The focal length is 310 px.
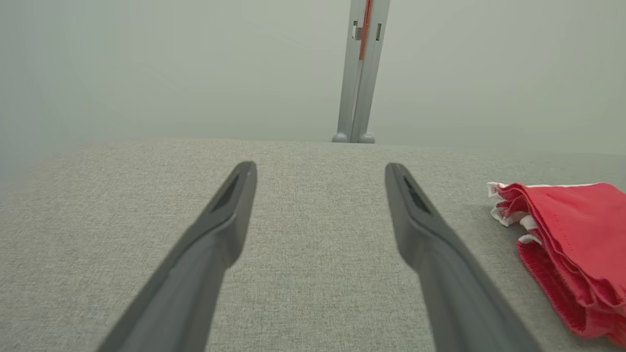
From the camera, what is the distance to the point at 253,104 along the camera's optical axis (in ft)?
2.343

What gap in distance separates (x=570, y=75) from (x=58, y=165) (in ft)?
3.372

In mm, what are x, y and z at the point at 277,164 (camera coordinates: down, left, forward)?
(-15, 42, 377)

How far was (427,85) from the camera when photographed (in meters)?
0.720

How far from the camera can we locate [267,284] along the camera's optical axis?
0.235 m

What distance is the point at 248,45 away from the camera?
644mm

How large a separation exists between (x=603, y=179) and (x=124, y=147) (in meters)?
0.641

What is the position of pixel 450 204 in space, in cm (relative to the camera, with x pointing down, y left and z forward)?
(2.9, -14.3, 32.7)

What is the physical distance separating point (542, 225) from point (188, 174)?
340mm

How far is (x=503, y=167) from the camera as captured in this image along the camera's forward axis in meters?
0.415

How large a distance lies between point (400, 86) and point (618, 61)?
547 millimetres

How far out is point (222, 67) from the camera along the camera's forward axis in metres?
0.664

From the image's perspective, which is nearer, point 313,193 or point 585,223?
point 585,223

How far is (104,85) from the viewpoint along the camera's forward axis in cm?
66.3

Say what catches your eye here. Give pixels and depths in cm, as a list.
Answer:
- folded red garment (605, 255): 21.3 cm

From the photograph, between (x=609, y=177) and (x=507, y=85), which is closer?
(x=609, y=177)

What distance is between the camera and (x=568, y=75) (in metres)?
0.729

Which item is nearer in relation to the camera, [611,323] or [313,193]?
[611,323]
